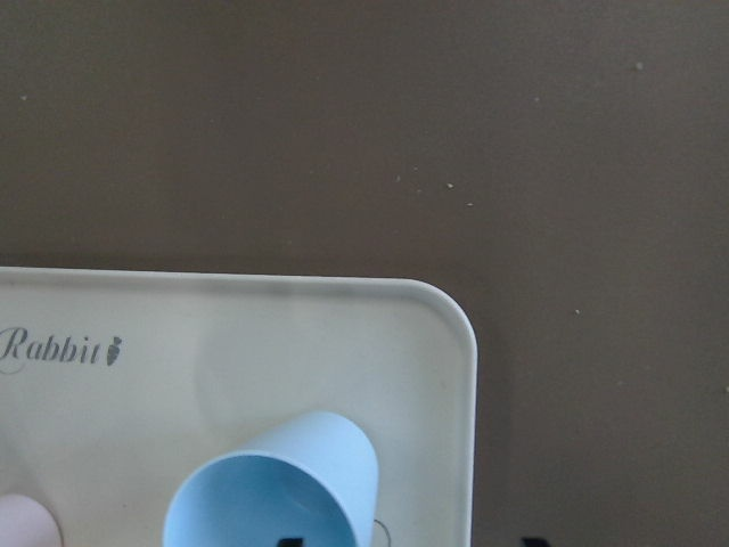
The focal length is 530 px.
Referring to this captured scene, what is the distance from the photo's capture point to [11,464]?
305 millimetres

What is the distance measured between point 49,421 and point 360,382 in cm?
18.4

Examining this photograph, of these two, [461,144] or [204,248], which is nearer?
[461,144]

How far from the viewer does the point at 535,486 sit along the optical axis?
24.9cm

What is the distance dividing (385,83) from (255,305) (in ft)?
0.420

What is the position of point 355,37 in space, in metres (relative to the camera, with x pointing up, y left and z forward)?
(0.114, 0.005, 0.255)

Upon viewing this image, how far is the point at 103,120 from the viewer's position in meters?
0.285

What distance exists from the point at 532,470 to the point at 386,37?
0.217 meters

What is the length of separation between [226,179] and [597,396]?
0.209 metres

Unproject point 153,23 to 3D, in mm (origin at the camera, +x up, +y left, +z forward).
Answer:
(130, 112, 276)

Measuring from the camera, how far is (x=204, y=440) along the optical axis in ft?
0.920

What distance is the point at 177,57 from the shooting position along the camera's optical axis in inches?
10.80

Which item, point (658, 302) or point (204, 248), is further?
point (204, 248)

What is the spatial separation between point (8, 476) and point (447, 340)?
10.57 inches

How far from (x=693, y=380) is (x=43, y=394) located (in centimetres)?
33.5

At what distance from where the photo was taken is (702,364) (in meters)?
0.232

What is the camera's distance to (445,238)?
251 mm

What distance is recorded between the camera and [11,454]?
0.305 m

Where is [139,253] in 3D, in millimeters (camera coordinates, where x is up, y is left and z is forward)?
(10, 122, 284)

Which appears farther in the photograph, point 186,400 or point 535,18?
point 186,400

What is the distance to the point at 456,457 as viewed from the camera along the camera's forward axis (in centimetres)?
25.4
